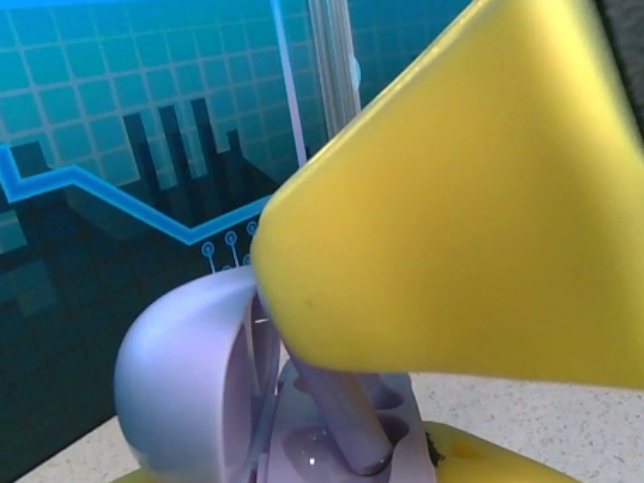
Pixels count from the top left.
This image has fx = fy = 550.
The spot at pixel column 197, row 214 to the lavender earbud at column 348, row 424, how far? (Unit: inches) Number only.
23.7

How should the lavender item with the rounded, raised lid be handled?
Hold its base steady and avoid forcing the lid back on its hinge.

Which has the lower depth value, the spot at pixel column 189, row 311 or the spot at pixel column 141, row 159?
spot at pixel column 189, row 311

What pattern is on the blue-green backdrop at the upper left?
A grid of squares

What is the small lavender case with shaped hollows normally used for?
Storing and charging earbuds

